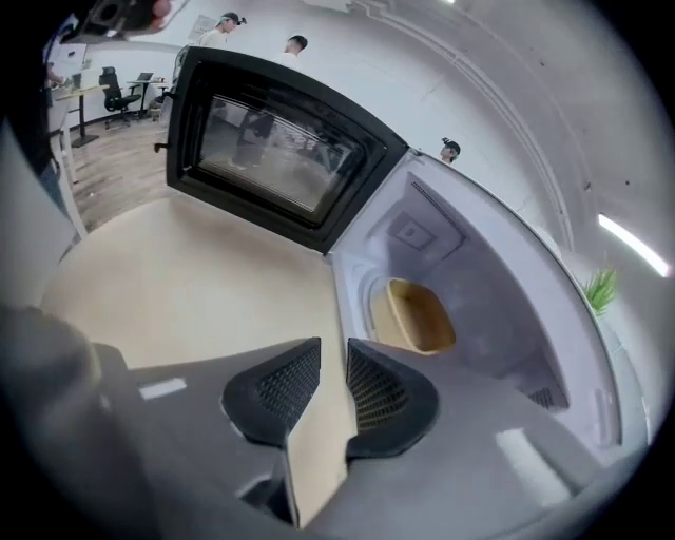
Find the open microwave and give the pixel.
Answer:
(496, 263)

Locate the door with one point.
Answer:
(280, 149)

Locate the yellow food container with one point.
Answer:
(420, 314)

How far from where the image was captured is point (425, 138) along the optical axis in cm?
183.7

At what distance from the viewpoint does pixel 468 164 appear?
1.863 metres
